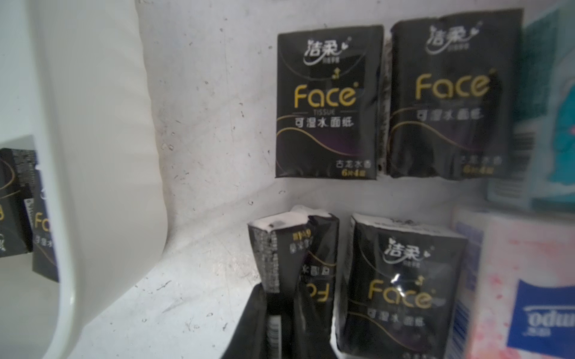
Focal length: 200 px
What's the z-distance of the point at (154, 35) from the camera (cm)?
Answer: Its depth is about 12.5cm.
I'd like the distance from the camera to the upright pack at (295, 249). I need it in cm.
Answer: It's about 7.7cm away.
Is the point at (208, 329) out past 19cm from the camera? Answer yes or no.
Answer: No
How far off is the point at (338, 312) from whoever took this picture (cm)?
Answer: That's 11.1cm.
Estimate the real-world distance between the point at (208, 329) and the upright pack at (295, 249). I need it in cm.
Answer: I'd say 10.6cm.
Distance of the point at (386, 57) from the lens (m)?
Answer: Roughly 0.092m from the viewpoint.
